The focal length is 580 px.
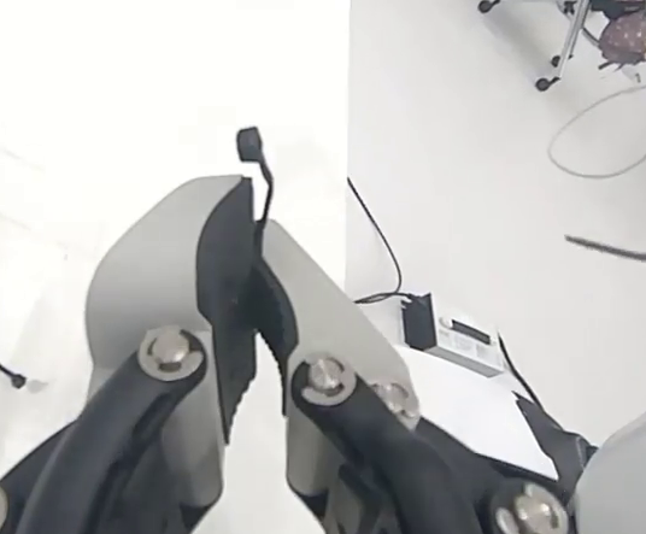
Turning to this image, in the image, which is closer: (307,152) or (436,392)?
(307,152)

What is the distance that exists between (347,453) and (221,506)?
204 millimetres

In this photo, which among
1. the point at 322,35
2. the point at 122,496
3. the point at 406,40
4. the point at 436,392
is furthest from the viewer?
the point at 406,40

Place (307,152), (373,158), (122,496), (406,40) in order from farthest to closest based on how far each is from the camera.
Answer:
(406,40) > (373,158) > (307,152) > (122,496)

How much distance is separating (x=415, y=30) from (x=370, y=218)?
101.4 centimetres

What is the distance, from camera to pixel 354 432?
0.279ft

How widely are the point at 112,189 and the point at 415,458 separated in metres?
0.253

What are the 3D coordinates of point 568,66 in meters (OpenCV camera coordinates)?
(1.242, -1.020, 3.003)

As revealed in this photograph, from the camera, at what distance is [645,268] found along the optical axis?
2538 millimetres

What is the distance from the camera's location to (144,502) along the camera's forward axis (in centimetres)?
8.1

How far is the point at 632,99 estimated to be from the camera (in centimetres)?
338.7

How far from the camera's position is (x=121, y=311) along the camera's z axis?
3.81 inches

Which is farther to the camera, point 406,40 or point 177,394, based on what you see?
point 406,40

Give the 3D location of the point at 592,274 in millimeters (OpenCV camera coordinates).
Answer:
(975, 22, 2228)

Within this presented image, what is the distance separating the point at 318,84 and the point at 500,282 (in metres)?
1.493

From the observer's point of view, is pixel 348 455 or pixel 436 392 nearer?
pixel 348 455

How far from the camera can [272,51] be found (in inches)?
17.29

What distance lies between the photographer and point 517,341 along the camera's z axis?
5.780ft

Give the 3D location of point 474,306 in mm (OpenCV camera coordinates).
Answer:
(423, 109, 1703)

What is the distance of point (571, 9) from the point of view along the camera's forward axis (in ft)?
10.562

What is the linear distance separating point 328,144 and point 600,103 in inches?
121.03

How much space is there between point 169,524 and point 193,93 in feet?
1.043

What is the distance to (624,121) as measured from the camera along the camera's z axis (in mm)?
3156
